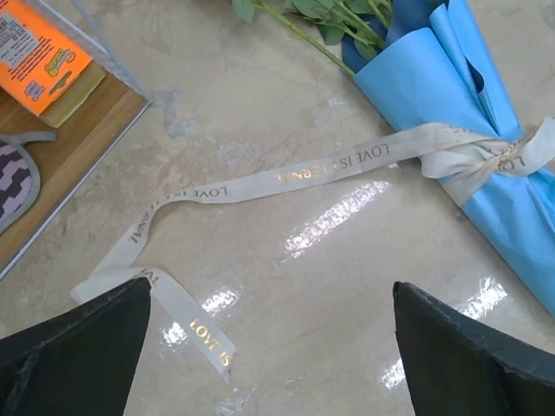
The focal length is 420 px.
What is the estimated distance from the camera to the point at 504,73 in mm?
415

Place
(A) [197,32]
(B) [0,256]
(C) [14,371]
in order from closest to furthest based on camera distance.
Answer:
(C) [14,371] < (B) [0,256] < (A) [197,32]

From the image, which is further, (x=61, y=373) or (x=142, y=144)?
(x=142, y=144)

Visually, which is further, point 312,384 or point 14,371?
point 312,384

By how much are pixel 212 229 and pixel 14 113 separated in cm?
22.5

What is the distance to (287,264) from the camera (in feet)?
1.27

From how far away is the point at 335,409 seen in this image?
357 mm

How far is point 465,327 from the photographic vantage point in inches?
3.77

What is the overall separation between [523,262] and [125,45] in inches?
17.16

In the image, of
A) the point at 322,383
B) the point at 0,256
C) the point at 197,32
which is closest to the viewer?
the point at 322,383

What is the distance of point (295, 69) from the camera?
1.406 feet

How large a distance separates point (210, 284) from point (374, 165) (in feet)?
0.61

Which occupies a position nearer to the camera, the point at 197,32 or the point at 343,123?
the point at 343,123

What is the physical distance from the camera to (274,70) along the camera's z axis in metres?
0.43

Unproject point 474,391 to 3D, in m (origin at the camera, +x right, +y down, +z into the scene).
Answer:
(0.040, 0.037, 0.081)

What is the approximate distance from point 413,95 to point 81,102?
313 millimetres

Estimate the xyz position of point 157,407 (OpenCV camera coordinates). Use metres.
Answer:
(-0.105, 0.176, 0.366)

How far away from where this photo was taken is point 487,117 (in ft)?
1.10

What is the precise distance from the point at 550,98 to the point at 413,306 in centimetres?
39.3

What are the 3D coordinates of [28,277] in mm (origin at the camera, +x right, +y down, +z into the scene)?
(-233, 66, 397)

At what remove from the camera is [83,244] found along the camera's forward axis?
15.79 inches

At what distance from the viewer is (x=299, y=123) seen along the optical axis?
41.6 centimetres

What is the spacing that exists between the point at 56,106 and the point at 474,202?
1.236ft
